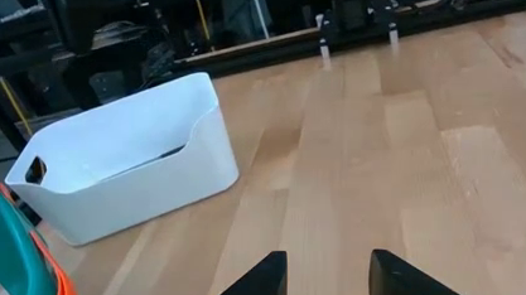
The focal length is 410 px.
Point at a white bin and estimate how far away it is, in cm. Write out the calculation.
Location: (120, 178)
Endpoints: (22, 199), (224, 127)
Size in pixels = √((224 - 22)² + (199 - 127)²) = 214 px
Physical size ≈ 18.3 cm
Depth = focal length × physical size / size in pixels = 410 × 18.3 / 214 = 35.1 cm
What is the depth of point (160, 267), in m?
0.329
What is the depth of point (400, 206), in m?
0.316
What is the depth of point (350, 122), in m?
0.447
